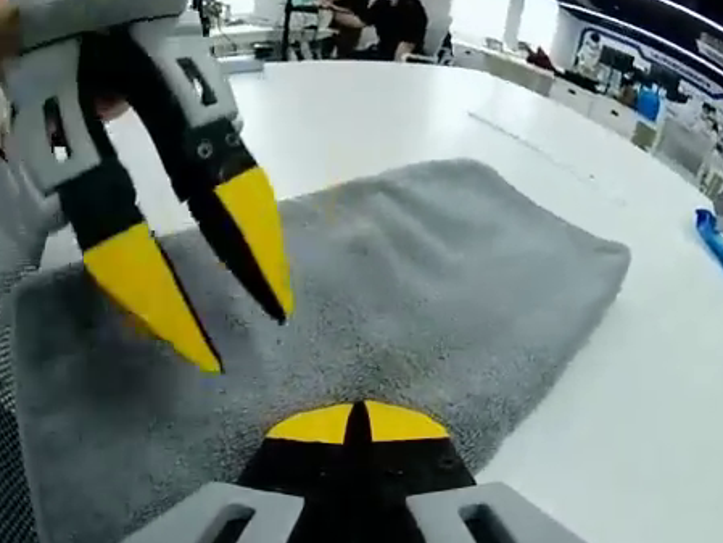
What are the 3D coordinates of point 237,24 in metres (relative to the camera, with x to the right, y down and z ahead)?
(-1.071, -2.141, 2.254)

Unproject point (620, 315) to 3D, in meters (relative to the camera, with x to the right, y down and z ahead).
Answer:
(0.181, 0.033, 0.186)

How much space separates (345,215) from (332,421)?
149 millimetres

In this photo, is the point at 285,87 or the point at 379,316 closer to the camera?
the point at 379,316

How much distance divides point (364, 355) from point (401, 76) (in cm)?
70.8

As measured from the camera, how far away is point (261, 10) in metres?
3.284

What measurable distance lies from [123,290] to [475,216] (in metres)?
0.225

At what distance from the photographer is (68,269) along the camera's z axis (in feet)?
0.488

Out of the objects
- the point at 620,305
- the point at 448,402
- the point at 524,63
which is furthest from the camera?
the point at 524,63

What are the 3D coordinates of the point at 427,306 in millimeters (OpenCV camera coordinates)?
(33, 18, 170)

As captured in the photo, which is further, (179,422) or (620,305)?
(620,305)

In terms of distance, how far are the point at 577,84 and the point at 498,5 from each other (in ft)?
10.807

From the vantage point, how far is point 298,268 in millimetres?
180

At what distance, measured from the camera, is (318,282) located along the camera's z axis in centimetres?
17.4

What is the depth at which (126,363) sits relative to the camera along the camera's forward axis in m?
0.120

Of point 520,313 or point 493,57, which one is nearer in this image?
point 520,313

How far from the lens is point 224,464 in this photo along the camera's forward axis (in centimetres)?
10.1

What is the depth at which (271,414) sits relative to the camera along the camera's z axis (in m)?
0.121

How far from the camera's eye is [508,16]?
4014 millimetres

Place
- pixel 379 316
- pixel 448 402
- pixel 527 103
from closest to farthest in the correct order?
pixel 448 402
pixel 379 316
pixel 527 103

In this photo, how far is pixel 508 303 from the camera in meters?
0.177

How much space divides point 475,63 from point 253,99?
3.073 meters

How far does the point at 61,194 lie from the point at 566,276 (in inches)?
9.94
